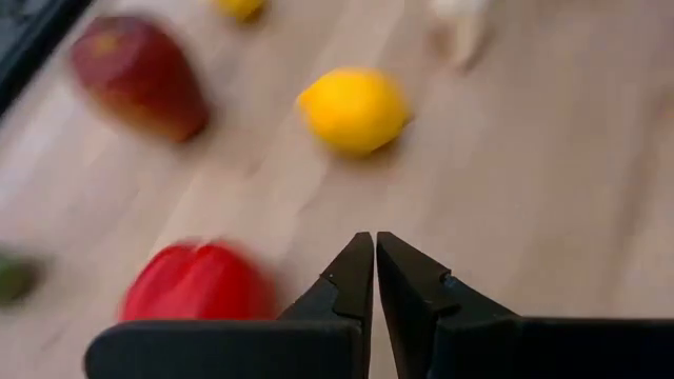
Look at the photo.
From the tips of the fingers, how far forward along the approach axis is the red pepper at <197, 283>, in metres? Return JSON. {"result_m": 0.046}
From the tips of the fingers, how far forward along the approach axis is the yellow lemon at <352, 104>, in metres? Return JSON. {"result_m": 0.122}
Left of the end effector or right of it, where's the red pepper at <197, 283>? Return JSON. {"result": "left"}
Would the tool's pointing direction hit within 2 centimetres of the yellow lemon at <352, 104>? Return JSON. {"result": false}
